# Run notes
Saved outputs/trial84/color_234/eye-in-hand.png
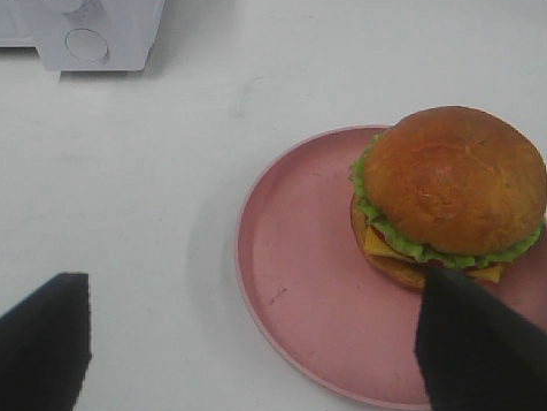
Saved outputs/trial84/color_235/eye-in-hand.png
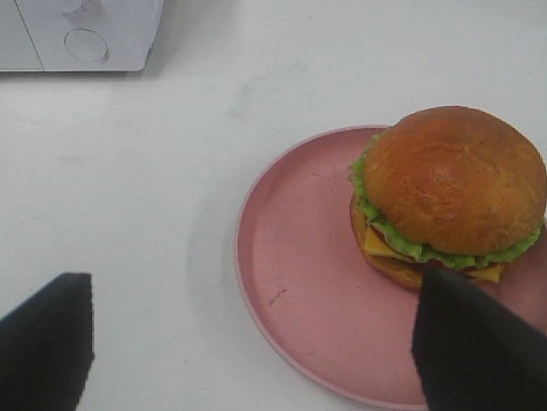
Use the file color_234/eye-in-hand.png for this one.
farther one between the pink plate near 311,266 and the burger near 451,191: the pink plate
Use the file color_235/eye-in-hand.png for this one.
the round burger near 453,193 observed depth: 32.6 centimetres
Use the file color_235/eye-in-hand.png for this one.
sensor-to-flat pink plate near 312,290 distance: 39.0 centimetres
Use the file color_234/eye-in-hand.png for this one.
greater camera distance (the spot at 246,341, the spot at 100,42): the spot at 100,42
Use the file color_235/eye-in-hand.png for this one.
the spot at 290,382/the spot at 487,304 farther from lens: the spot at 290,382
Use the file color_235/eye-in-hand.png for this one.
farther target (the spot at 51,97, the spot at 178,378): the spot at 51,97
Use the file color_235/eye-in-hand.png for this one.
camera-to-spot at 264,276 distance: 39.6 centimetres
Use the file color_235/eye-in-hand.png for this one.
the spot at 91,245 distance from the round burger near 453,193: 25.4 centimetres
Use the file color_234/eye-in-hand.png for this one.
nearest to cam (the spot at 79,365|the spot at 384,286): the spot at 79,365
